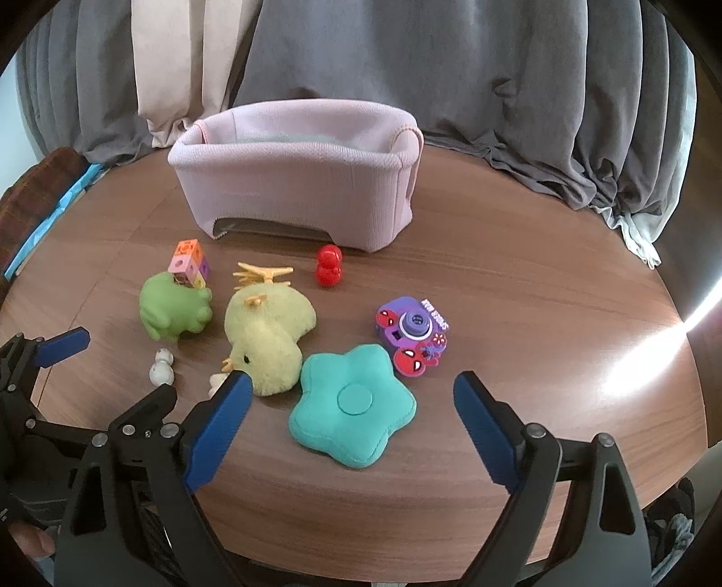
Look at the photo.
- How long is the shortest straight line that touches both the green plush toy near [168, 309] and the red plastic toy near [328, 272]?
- 9 cm
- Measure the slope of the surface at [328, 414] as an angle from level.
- 10°
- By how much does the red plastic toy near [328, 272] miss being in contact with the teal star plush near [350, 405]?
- 7 cm
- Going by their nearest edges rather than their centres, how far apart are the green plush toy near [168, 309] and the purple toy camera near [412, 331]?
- 12 cm
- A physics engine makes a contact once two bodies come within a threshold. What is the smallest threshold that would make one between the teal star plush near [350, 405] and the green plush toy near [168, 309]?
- 8 cm
